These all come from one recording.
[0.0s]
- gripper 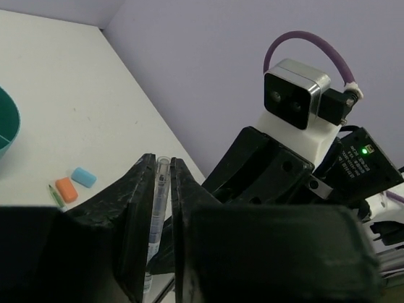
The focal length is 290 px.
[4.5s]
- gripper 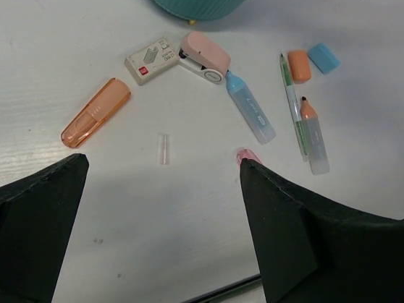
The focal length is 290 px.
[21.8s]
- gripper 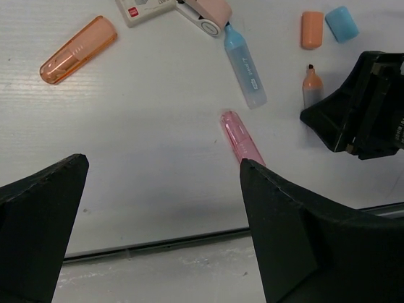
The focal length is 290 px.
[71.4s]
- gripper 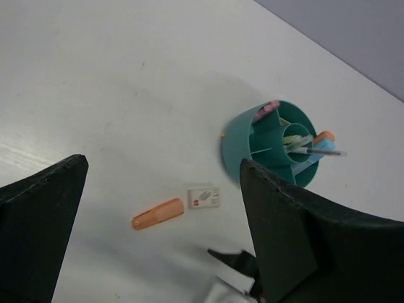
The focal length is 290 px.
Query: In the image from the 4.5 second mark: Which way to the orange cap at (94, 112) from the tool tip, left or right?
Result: left
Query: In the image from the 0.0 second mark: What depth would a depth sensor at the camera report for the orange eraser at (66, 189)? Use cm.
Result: 47.4
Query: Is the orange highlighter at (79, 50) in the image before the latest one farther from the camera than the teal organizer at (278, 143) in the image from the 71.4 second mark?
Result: Nope.
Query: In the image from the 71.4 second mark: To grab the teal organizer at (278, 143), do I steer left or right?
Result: right
